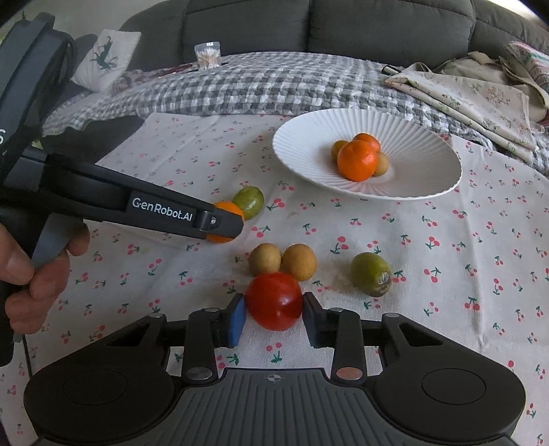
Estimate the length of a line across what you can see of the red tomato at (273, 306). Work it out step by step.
True size ≈ 3.1 cm
Edges: (273, 272), (273, 330)
Size in the image = 330 - 272 = 58 px
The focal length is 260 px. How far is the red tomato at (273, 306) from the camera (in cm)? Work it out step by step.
Distance = focal length × true size / size in the image = 260 × 3.1 / 58 = 13.9 cm
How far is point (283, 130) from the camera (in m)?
0.282
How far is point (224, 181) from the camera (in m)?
0.286
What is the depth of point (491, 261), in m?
0.174
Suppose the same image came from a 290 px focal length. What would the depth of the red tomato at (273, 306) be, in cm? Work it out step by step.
Distance = focal length × true size / size in the image = 290 × 3.1 / 58 = 15.5 cm
